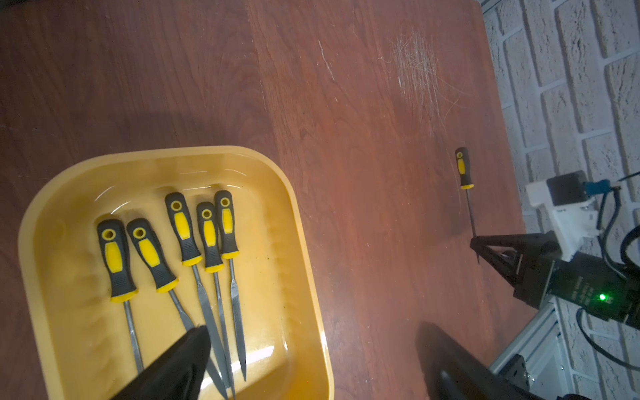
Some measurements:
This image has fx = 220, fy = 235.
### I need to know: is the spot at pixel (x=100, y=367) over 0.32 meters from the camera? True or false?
false

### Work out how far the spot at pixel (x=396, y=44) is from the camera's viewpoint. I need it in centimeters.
39.0 centimeters

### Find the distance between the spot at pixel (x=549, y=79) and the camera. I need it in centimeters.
51.1 centimeters

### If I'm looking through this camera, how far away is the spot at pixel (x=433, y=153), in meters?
0.403 meters

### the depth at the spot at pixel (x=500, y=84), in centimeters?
58.5 centimeters

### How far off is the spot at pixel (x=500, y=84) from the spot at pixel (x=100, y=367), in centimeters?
87.0 centimeters

